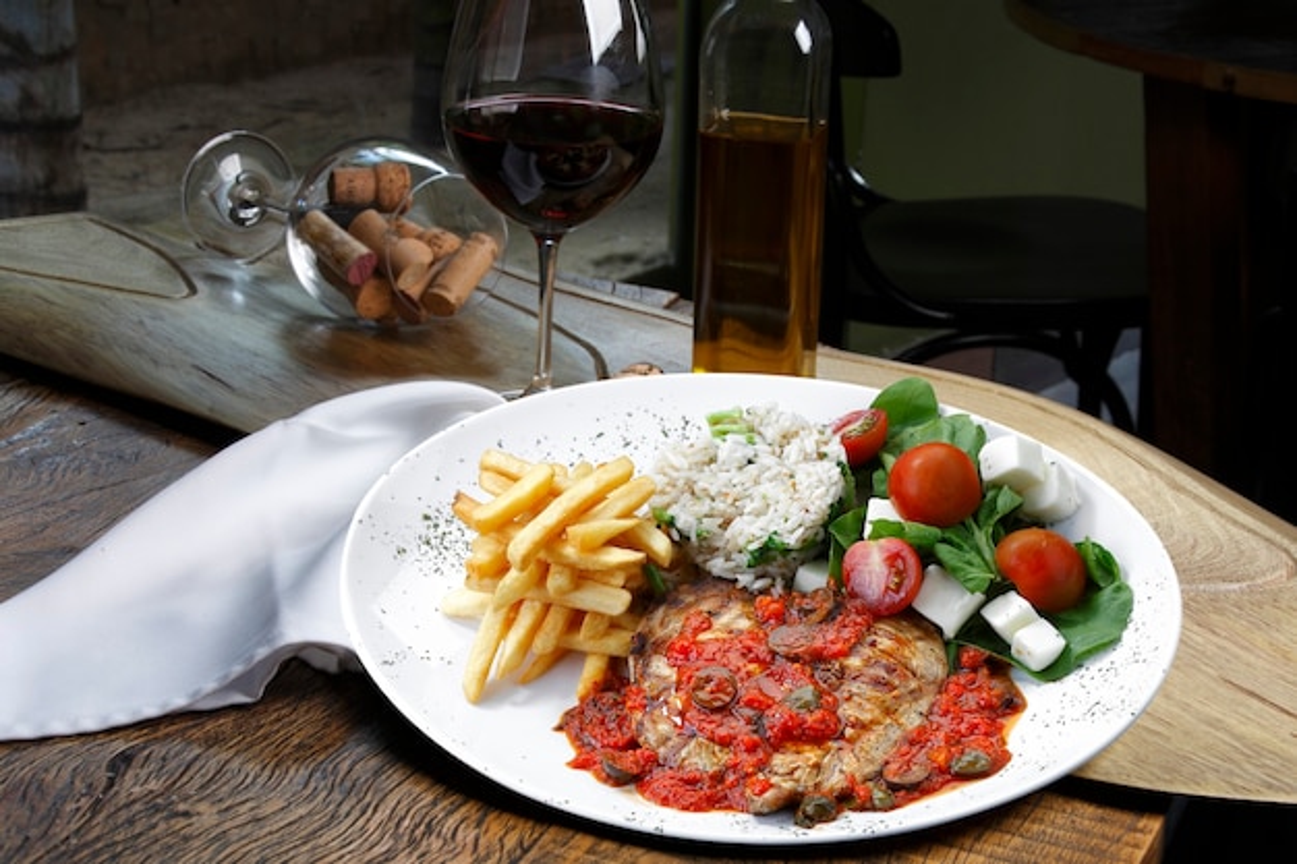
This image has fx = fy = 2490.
Give the range difference of the wine glass at (326, 210) relative to the pile of french fries at (554, 566).
A: 46.5 cm B: 32.1 cm C: 22.2 cm
B: 32.1 cm
Is the cherry tomato at (935, 485) out past 100 cm from the camera?
A: Yes B: No
B: No
How do the grilled meat and the wine cork at (460, 274) compare, which is closer to the camera?
A: the grilled meat B: the wine cork
A: the grilled meat
Give me the depth of the point at (96, 492).
A: 245.7 cm B: 61.7 cm C: 155.0 cm D: 97.8 cm
D: 97.8 cm
How much farther from the camera is the point at (3, 38) than the point at (606, 709)?
A: 137.9 cm B: 252.7 cm C: 75.2 cm D: 41.0 cm
C: 75.2 cm
At what distance from the camera does the point at (485, 71) appear?
A: 198.2 cm B: 95.5 cm
B: 95.5 cm
What's the as-the-crow-flies distance from the pile of french fries at (554, 566) to the grilled meat at (780, 690)?
A: 9.0 cm B: 14.3 cm
A: 9.0 cm
